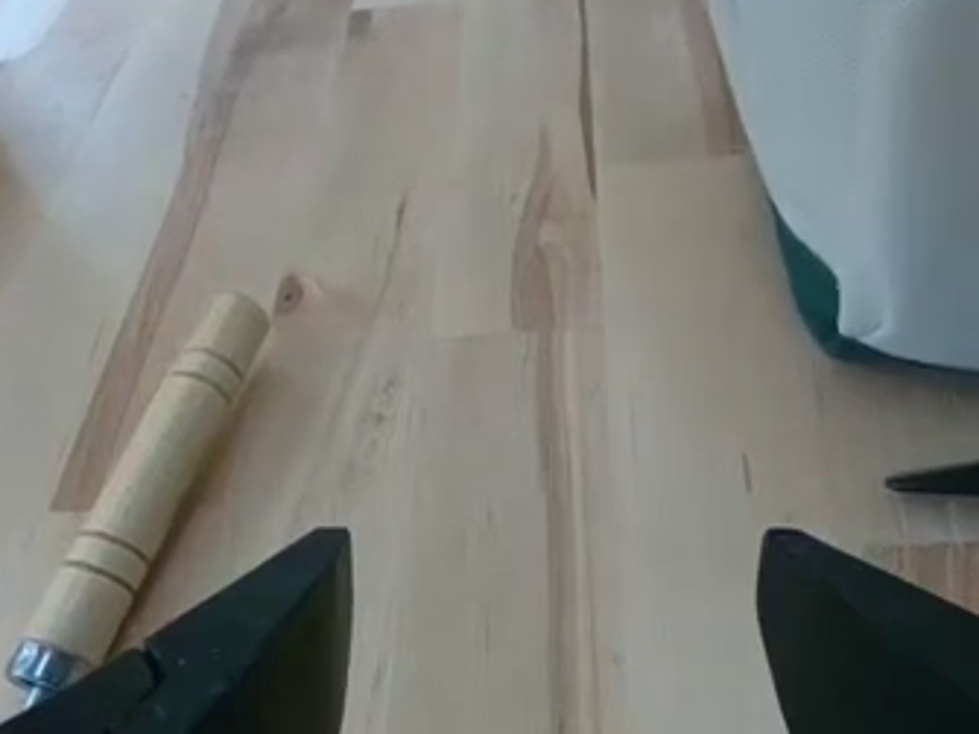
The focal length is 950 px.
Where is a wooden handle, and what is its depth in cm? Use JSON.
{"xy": [77, 618], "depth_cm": 18.6}
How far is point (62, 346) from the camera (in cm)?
25.9
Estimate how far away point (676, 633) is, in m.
0.179
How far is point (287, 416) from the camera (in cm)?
22.9
